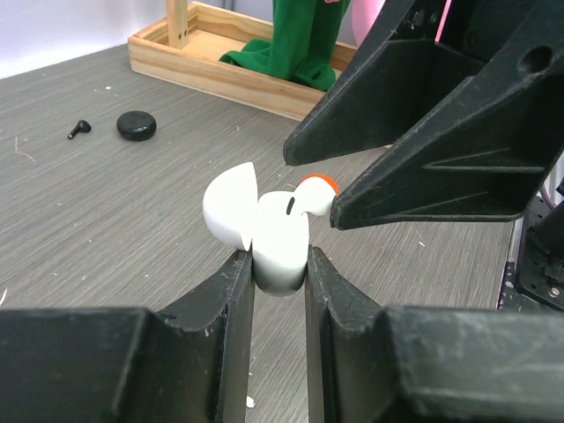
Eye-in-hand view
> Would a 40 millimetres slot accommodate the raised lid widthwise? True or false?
True
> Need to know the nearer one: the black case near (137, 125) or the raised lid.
raised lid
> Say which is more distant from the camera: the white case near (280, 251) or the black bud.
black bud
